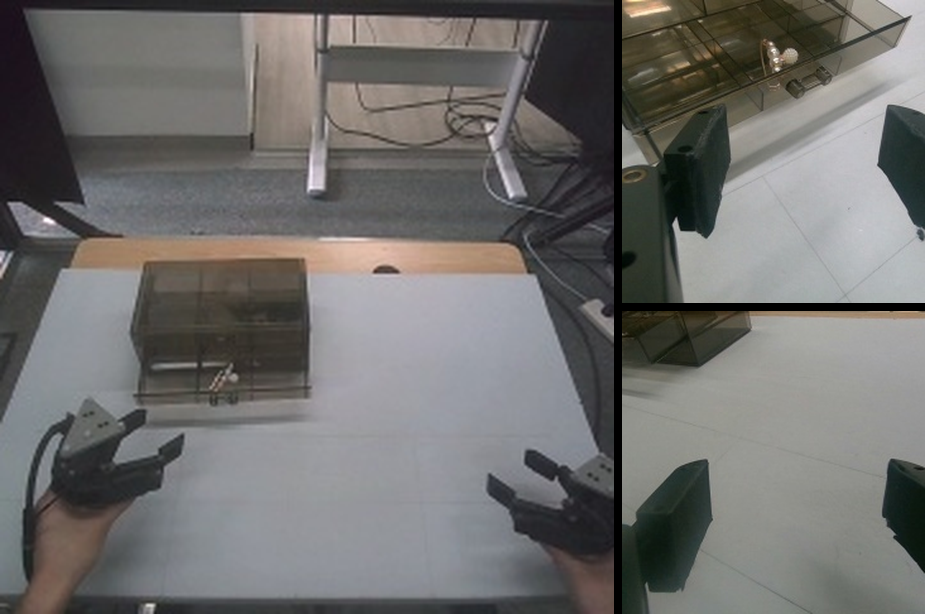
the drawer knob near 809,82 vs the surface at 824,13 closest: The drawer knob near 809,82.
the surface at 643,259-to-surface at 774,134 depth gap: 17 cm.
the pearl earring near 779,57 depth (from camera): 21 cm.
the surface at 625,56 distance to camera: 18 cm.
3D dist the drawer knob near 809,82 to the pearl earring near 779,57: 4 cm.
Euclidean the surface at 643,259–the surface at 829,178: 16 cm.
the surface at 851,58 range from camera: 21 cm.
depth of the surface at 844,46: 19 cm.
